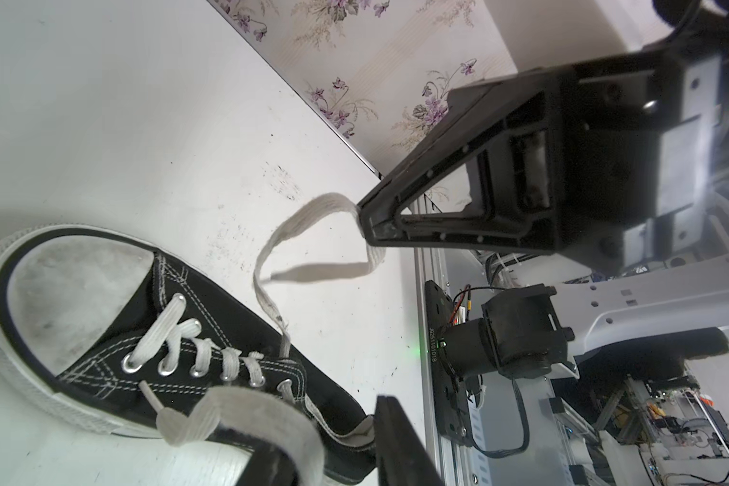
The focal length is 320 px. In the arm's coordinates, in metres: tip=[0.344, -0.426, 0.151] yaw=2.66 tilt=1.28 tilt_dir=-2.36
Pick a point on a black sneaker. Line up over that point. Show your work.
Black sneaker: at (93, 314)
Where the gripper would land: (156, 455)
Offset right in the picture ~ -0.059 m
Offset up in the picture ~ 0.044 m
Picture right, in the arm's axes = (cos(yaw), sin(yaw)) = (cos(2.66), sin(2.66)) = (-0.886, 0.463)
Picture up, in the arm's axes = (-sin(yaw), cos(yaw)) = (-0.463, -0.886)
Move = offset right * picture right + offset up * picture up = -0.059 * (-0.886, 0.463) + 0.044 * (-0.463, -0.886) = (0.032, -0.066) m
New position = tip + move = (0.344, -0.426) + (0.032, -0.066) = (0.376, -0.492) m
Length of the move = sqrt(0.032**2 + (-0.066)**2) = 0.073 m
Lined up already (within 0.02 m)? 0.073 >= 0.02, so no
